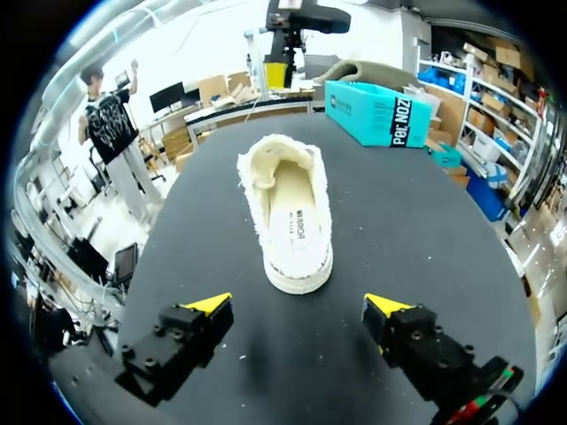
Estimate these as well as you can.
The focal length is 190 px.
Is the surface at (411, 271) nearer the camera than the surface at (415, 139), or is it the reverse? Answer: surface at (411, 271)
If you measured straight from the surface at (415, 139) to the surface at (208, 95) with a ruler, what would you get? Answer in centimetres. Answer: 175.5
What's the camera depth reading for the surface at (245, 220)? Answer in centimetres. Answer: 27.4
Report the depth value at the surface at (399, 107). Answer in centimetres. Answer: 34.0
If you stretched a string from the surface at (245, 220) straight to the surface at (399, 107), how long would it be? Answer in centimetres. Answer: 44.5
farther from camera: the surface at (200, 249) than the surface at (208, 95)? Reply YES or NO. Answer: NO
